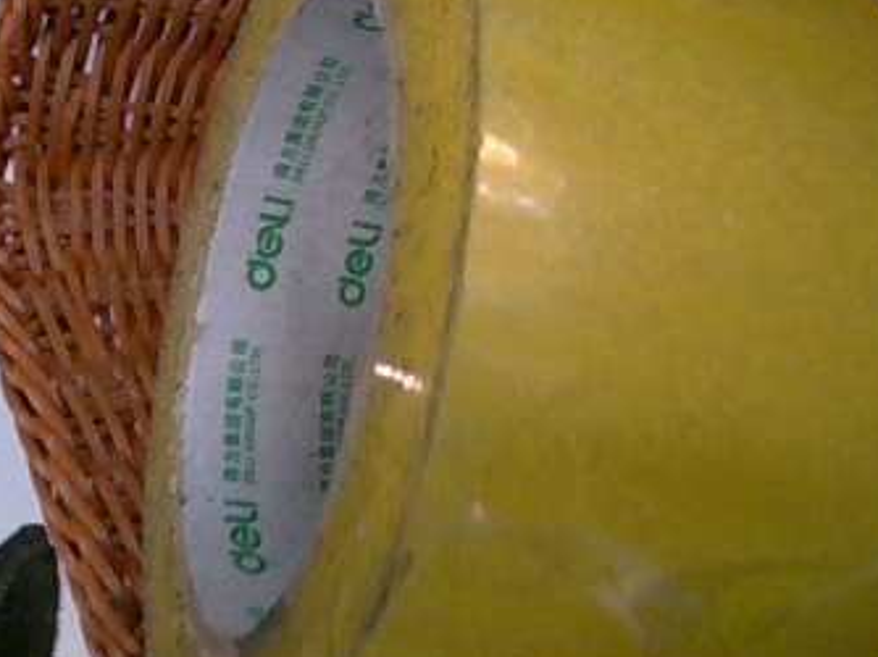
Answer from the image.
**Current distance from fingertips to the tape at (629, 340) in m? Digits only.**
0.039

